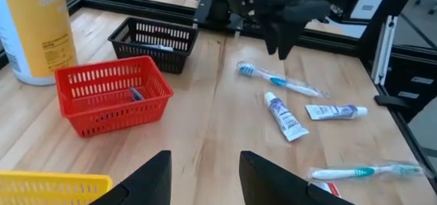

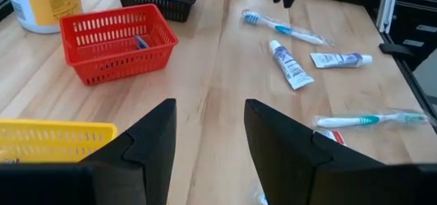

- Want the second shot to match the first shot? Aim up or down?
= up
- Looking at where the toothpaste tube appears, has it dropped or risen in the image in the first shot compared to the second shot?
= dropped
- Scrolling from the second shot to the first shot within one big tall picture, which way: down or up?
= up
